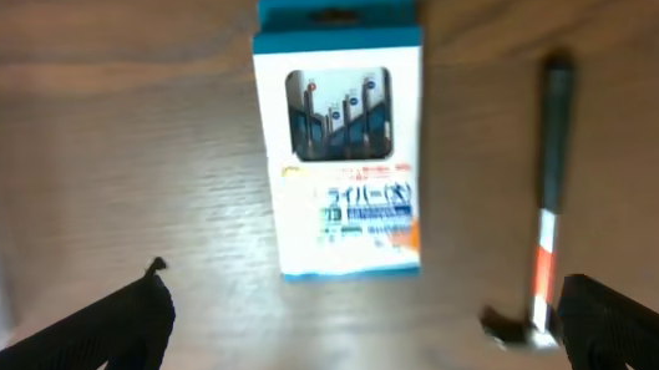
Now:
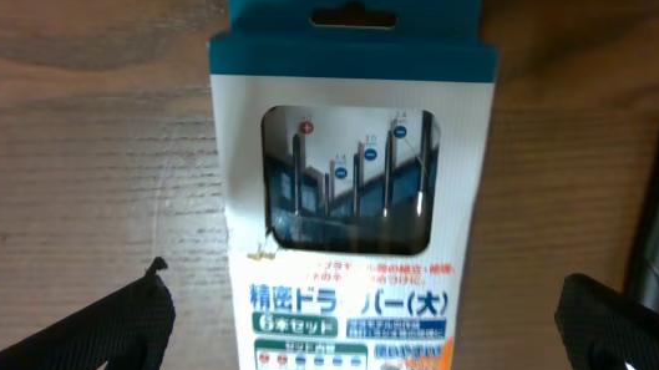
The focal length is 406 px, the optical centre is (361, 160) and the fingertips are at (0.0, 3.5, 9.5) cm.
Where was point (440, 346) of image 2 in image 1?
[409, 223]
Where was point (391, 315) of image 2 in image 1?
[375, 202]
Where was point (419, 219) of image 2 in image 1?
[387, 138]
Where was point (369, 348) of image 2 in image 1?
[363, 228]
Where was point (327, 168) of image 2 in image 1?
[326, 112]
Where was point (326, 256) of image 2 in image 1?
[330, 164]
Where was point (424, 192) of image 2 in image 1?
[388, 121]
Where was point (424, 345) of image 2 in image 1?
[398, 223]
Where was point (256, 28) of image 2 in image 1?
[277, 28]
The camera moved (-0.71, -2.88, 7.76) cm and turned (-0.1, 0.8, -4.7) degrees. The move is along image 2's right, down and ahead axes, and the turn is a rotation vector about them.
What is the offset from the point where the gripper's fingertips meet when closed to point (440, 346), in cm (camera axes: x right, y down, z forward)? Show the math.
In image 1: (409, 223)
Lens distortion: small
With the camera's turn undone = (409, 223) rotated by (0.1, -0.8, 4.7) degrees = (398, 226)
Shift in y = 226 − 346 = -120 px
Pixels from centre = 226 − 160 = 66 px
Depth = (focal length × move down − pixels from centre × move ahead) / shift = (406 × (-2.88) − 66 × 7.76) / (-120) = (-1169.28 − 512.16) / (-120) = -1681.44 / (-120) = 14.0 cm
Right of the camera = (x − centre x) × depth / focal length = (440 − 361) × 14.0 / 406 = 2.7 cm
Down from the camera = (y − centre y) × depth / focal length = (346 − 160) × 14.0 / 406 = 6.4 cm
From the fingertips = (right, down, depth) − fingertips = (2.7, 6.4, 14.0) − (0.0, 3.5, 9.5) = (2.7, 2.9, 4.5) cm
Would closing now pinch that exact spot? no
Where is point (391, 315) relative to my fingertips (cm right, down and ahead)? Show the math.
In image 1: (375, 202)
Lens distortion: small
With the camera's turn undone = (375, 202) rotated by (0.1, -0.8, 4.7) degrees = (366, 202)
Shift in y = 202 − 315 = -113 px
Pixels from centre = 202 − 160 = 42 px
Depth = (focal length × move down − pixels from centre × move ahead) / shift = (406 × (-2.88) − 42 × 7.76) / (-113) = (-1169.28 − 325.92) / (-113) = -1495.2 / (-113) = 13.2 cm
Right of the camera = (x − centre x) × depth / focal length = (391 − 361) × 13.2 / 406 = 1.0 cm
Down from the camera = (y − centre y) × depth / focal length = (315 − 160) × 13.2 / 406 = 5.0 cm
From the fingertips = (right, down, depth) − fingertips = (1.0, 5.0, 13.2) − (0.0, 3.5, 9.5) = (1.0, 1.5, 3.7) cm
Would closing now pinch that exact spot? no
